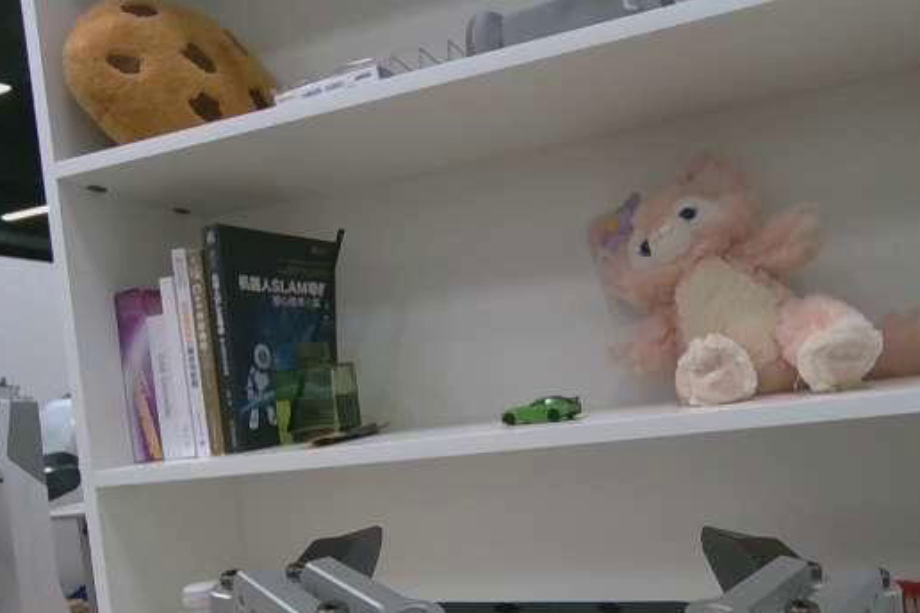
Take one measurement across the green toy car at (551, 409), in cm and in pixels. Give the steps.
Actual span ≈ 8.0 cm
Edges: (502, 414), (582, 406)
Span in the image = sqrt((582 - 502)^2 + (414 - 406)^2) = 80 px
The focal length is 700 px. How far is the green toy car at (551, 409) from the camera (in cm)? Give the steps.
Depth = focal length * actual span / span in the image = 700 * 8.0 / 80 = 70.0 cm
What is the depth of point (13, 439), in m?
2.679
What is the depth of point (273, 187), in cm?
90.0
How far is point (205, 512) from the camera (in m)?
0.936
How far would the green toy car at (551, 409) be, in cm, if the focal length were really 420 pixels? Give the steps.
Depth = focal length * actual span / span in the image = 420 * 8.0 / 80 = 42.0 cm
